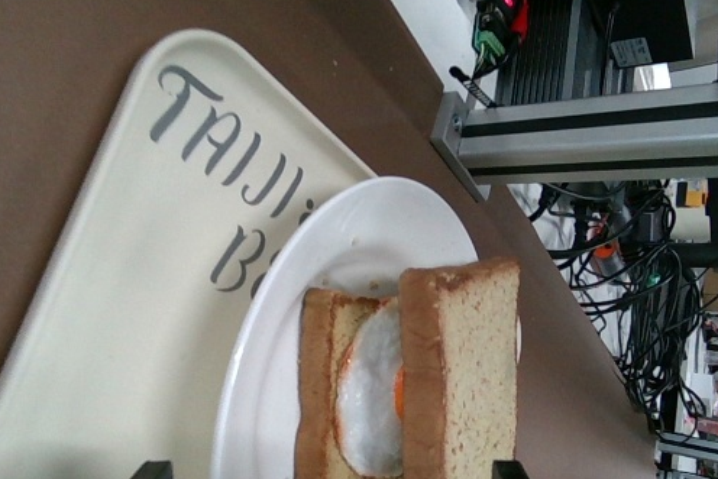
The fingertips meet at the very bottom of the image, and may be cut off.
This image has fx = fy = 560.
Relative to the hand, does the white plate at (385, 226) fall on the left or right? Answer in JSON.
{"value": "right"}
How far does the TCP still need to travel forward to reach the level of the white plate at (385, 226)? Give it in centimetres. Answer in JSON.
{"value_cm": 12.5}
How big is the sideways gap from the hand to the fried egg at (369, 394), and which way? Give it in centimetres. Answer in JSON. Count left as positive.
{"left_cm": -1.0}
How far ahead of your fingertips is the fried egg at (369, 394), counting only the way the gripper faces? Give it in centimetres. Answer in JSON.
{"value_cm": 9.4}
Going by the picture from the wrist, should the gripper shift up or shift down to point at the white plate at (385, 226)? Answer in JSON.
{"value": "up"}
